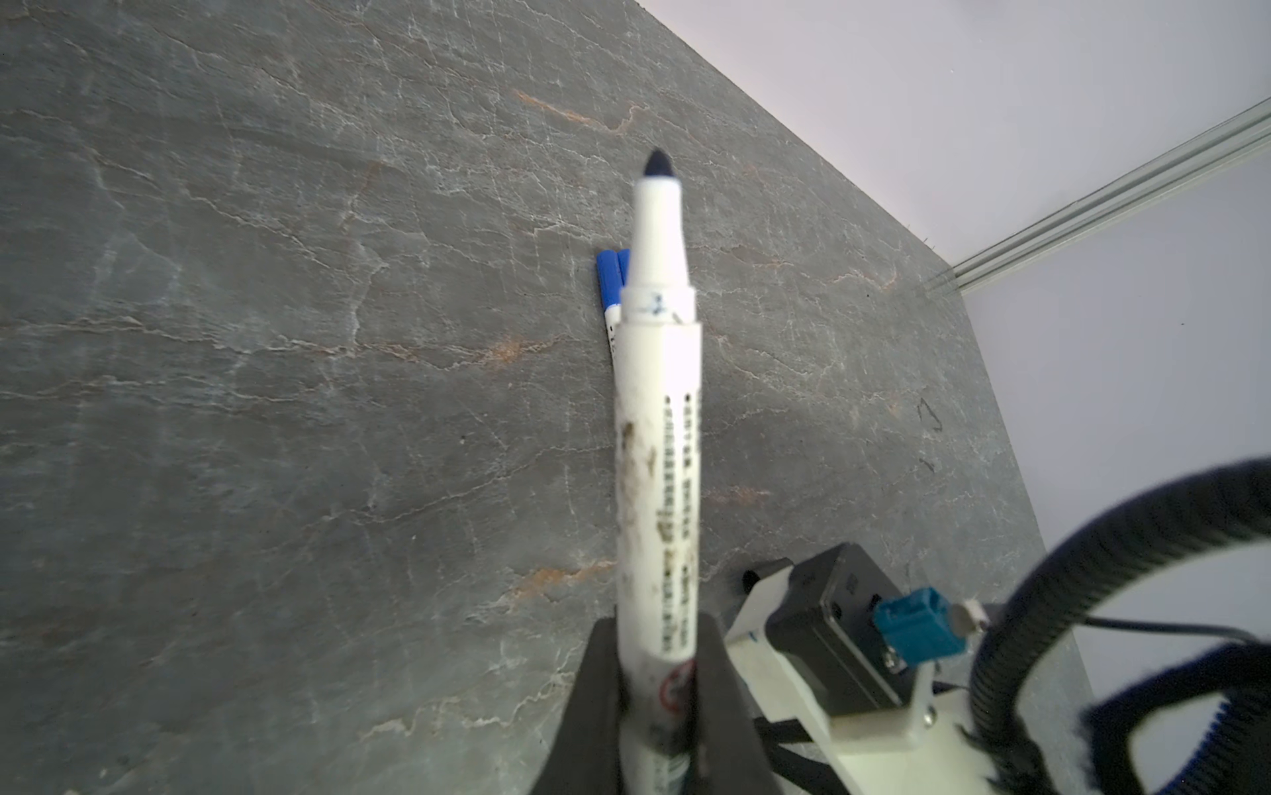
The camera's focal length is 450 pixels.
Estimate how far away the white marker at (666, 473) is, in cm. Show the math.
Physical span ≈ 1.2 cm
Opposite edges: (616, 473), (699, 473)
Span in pixels = 699 - 616 = 83 px
Distance = focal length × physical span / span in pixels = 450 × 1.2 / 83 = 6.5 cm
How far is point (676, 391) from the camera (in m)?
0.062
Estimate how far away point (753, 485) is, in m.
0.285
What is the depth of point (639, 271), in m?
0.063
